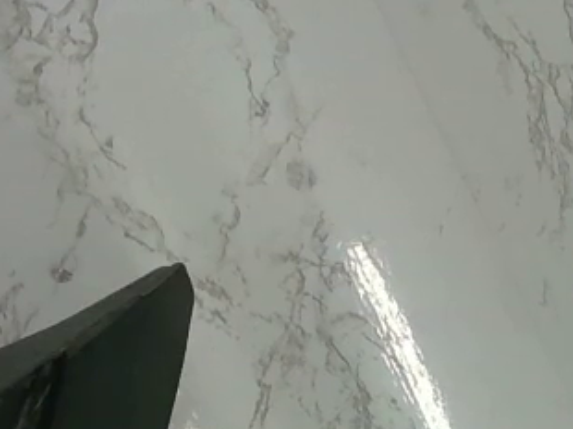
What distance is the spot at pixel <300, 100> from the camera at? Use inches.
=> 11.6 inches
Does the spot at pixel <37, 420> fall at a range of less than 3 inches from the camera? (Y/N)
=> N
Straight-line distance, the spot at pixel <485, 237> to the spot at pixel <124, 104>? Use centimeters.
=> 16.1 centimeters
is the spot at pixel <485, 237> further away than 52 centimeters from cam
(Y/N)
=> N
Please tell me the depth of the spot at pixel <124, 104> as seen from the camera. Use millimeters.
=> 262 millimeters
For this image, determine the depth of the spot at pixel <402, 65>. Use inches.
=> 12.8 inches
